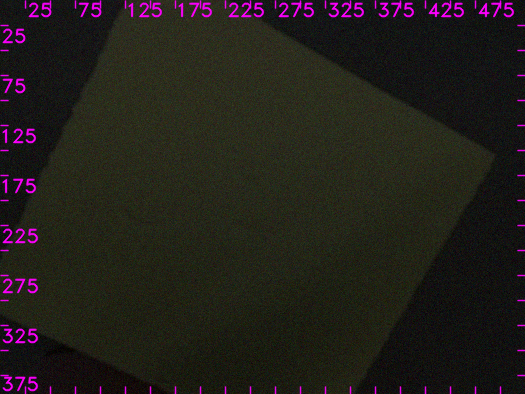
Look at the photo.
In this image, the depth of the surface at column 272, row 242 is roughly 107 mm.
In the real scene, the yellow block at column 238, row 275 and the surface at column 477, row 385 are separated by 102 mm, point to point.
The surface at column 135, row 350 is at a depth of 108 mm.
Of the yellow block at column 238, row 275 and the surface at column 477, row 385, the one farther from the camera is the surface at column 477, row 385.
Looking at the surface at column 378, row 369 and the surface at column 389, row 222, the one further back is the surface at column 378, row 369.
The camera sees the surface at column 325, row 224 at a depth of 107 mm.
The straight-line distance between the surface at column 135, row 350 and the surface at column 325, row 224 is 36 mm.
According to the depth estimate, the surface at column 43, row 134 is 161 mm from the camera.
